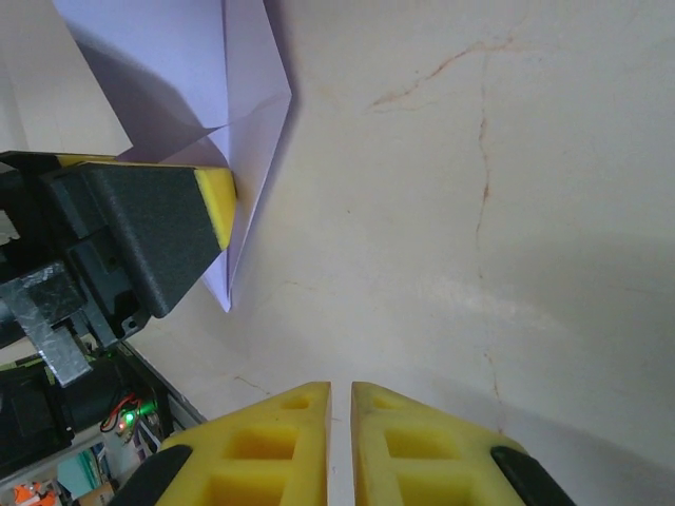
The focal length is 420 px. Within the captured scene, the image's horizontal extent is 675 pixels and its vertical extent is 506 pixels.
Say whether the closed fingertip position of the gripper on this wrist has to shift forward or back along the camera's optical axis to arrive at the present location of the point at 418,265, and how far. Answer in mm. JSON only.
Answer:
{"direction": "forward", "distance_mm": 36}

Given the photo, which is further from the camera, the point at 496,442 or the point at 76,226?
the point at 76,226

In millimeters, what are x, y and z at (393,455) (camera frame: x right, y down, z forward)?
(10, 36, 73)

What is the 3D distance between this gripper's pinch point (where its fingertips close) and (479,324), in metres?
0.049

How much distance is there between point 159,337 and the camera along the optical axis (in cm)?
34.9

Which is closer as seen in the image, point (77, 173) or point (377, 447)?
point (377, 447)

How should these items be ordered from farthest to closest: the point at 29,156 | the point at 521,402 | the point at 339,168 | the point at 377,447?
the point at 29,156, the point at 339,168, the point at 521,402, the point at 377,447

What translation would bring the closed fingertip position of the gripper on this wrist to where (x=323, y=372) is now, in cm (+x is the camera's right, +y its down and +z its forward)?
(-0.7, 1.9, 8.9)

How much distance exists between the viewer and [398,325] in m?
0.142

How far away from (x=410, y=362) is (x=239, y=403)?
15.6cm

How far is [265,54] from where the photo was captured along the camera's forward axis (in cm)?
15.6

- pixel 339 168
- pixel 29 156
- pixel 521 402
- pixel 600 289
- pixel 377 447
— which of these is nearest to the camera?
pixel 377 447

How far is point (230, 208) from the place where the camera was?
183 mm

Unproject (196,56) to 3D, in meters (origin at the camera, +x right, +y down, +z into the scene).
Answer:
(-0.059, -0.084, 0.176)

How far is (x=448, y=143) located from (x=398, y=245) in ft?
0.119

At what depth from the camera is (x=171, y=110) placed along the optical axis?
18.7 centimetres

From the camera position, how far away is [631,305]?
0.295 feet

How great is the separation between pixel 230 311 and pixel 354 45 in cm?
16.0

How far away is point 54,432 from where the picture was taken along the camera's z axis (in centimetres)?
37.0

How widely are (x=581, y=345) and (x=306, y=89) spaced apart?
4.55 inches

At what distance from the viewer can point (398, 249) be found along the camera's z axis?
0.438 feet

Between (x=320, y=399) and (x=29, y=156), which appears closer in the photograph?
(x=320, y=399)

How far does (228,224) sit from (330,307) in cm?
5.7

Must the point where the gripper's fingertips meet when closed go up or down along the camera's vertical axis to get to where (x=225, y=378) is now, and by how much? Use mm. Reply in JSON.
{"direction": "down", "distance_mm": 48}

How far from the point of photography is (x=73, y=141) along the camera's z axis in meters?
0.391

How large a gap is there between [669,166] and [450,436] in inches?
2.61

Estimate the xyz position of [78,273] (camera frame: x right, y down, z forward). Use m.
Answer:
(-0.086, 0.007, 0.137)
